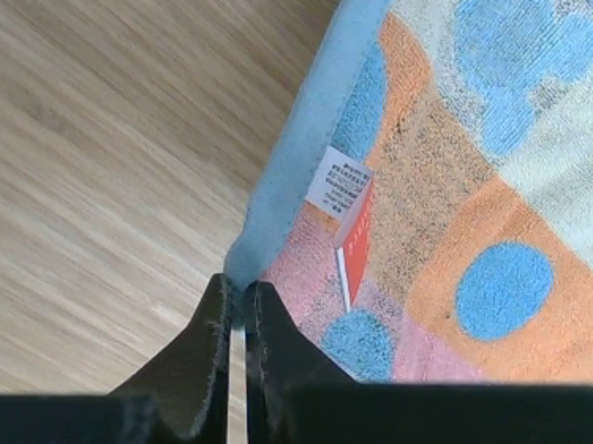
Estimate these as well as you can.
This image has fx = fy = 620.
Question: distance from camera to the spot at x=552, y=136?
Answer: ~22.3 cm

Question: What's the range from the camera to the spot at x=89, y=21?
Answer: ~17.8 cm

Question: Give me the range from the camera to the spot at x=169, y=282.
Answer: ~21.9 cm

Question: The spot at x=380, y=27 — depth?
Answer: ~18.8 cm

Question: How much distance separates the camera from the spot at x=92, y=252?
Answer: ~20.7 cm

Question: Distance of the spot at x=10, y=381 from the lens?
Answer: ~21.8 cm

Question: What depth would a depth sensor at the camera report for the spot at x=347, y=286?
Answer: ~22.0 cm

